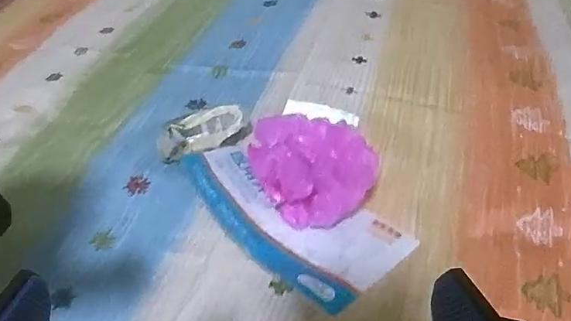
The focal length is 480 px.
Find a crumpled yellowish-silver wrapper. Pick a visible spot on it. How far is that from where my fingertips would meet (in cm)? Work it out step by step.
Where the fingertips would meet: pixel (243, 274), depth ≈ 12.9 cm
Crumpled yellowish-silver wrapper: pixel (202, 131), depth ≈ 41.4 cm
Ahead = object depth − fingertip depth = 41.4 − 12.9 = 28.5 cm
Right of the fingertips ≈ -3.3 cm
Down from the fingertips ≈ -4.7 cm
Straight-line distance = √(ahead² + right² + down²) = √(28.5² + (-3.3)² + (-4.7)²) = 29.1 cm
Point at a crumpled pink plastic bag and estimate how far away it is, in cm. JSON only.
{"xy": [313, 170], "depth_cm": 31.3}
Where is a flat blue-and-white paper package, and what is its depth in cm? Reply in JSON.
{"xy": [307, 241], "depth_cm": 33.7}
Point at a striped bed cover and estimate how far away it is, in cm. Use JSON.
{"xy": [514, 196], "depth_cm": 35.0}
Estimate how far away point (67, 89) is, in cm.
51.7
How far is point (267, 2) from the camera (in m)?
0.63
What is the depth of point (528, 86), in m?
0.46
